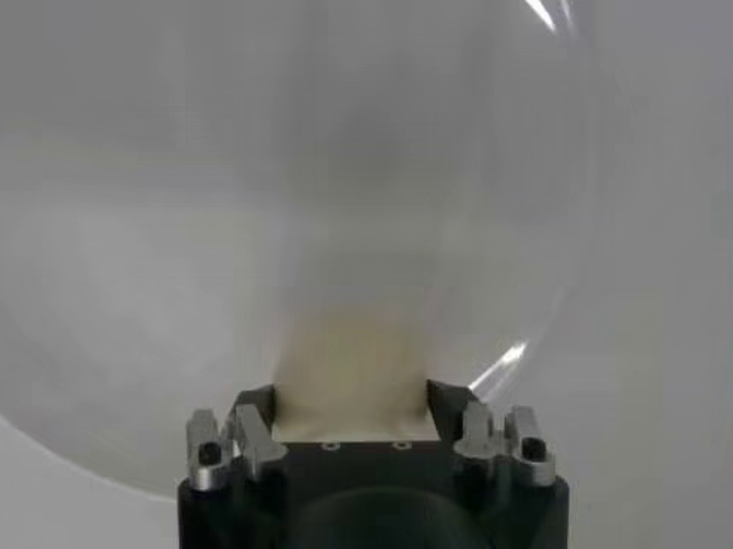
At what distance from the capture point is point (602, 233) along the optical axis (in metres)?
0.292

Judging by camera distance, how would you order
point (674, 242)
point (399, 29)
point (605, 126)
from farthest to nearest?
point (674, 242)
point (605, 126)
point (399, 29)

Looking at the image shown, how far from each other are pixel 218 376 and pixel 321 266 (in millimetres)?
74

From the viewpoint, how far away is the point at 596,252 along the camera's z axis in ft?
0.963

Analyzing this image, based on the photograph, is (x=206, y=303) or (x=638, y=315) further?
(x=638, y=315)

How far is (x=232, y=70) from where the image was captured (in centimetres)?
21.6

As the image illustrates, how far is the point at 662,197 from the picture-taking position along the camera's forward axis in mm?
303

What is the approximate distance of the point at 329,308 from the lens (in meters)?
0.246

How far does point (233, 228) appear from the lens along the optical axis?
0.748 feet

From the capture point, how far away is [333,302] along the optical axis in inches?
9.69

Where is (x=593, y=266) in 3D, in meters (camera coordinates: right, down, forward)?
(0.131, -0.005, 0.294)

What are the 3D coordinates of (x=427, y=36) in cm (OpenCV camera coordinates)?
(2.8, -11.3, 23.7)

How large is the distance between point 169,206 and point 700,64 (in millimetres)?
304

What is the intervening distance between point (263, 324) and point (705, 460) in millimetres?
327

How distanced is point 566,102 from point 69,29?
9.01 inches

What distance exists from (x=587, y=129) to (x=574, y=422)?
0.176 m

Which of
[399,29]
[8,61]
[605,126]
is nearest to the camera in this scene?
[8,61]

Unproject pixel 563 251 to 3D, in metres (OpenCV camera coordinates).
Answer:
(0.105, -0.012, 0.271)

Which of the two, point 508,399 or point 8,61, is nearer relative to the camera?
point 8,61

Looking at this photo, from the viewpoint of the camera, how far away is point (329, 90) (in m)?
0.230

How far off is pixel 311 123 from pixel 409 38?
6.2 centimetres

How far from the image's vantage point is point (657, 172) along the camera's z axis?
299 millimetres
